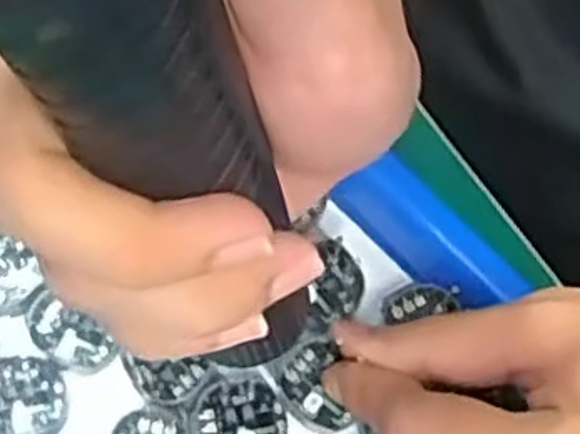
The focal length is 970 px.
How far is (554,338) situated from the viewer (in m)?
0.246

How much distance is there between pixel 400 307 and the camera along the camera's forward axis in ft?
1.002

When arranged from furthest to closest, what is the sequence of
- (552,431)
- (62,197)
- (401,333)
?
(401,333)
(552,431)
(62,197)

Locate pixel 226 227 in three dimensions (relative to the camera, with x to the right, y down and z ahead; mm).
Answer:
(-11, 2, 172)

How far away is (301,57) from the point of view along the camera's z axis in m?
0.168

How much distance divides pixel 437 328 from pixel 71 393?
0.362ft

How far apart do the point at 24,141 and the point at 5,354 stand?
0.143 m

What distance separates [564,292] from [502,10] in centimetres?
9.2

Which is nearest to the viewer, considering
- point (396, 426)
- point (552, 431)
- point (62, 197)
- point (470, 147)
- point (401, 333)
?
point (62, 197)

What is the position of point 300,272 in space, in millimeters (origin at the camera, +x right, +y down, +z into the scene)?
(2, 11, 194)

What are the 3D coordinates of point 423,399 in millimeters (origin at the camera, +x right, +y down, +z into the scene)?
(33, 46, 245)

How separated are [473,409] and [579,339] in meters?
0.032

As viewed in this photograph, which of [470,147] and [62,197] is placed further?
[470,147]

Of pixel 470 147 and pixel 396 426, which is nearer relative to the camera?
pixel 396 426

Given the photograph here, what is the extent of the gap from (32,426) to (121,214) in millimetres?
140

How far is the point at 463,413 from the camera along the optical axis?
0.236m

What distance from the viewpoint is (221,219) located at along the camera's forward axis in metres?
0.172

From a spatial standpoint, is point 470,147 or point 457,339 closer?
point 457,339

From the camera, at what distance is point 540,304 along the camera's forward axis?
10.03 inches

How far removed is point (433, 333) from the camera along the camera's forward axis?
0.269 metres

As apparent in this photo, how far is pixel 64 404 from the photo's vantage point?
28.7 centimetres

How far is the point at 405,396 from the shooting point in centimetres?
25.0
